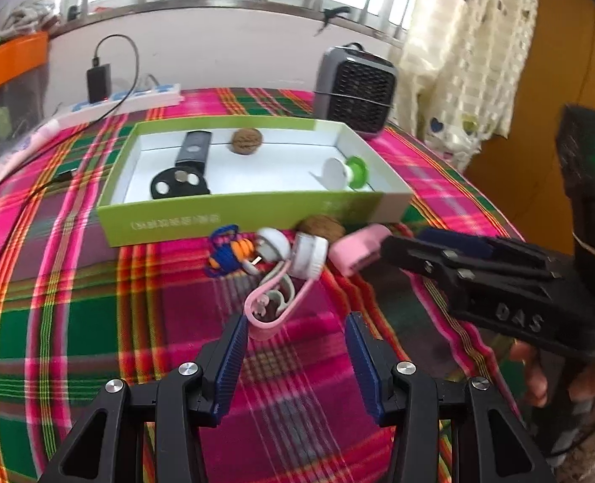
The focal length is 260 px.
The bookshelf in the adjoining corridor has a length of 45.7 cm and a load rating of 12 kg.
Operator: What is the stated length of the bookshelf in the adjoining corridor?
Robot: 45.7 cm
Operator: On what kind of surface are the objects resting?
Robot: The objects are resting on a table covered with a brightly coloured plaid cloth.
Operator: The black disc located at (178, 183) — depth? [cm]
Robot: 17.2 cm
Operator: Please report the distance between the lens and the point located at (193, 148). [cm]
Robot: 20.5 cm
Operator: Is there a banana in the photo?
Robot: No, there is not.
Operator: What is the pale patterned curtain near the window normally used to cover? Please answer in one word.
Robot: Window
